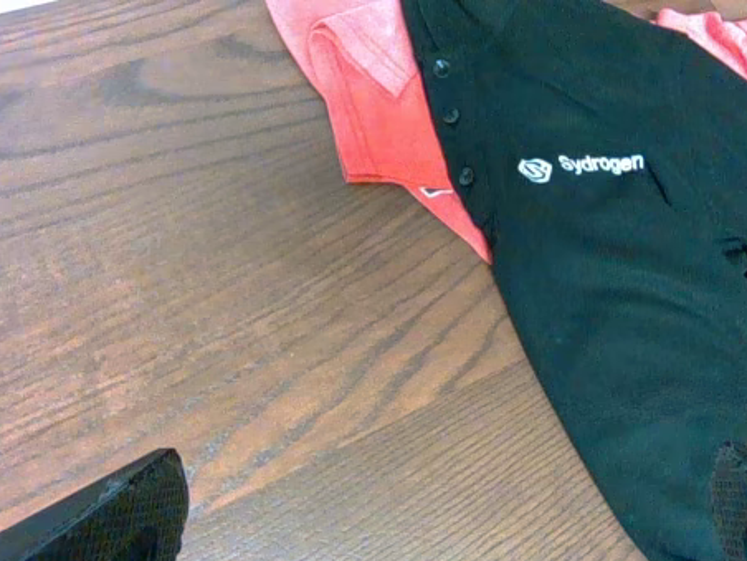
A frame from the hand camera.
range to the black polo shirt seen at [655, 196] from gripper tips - 314 mm
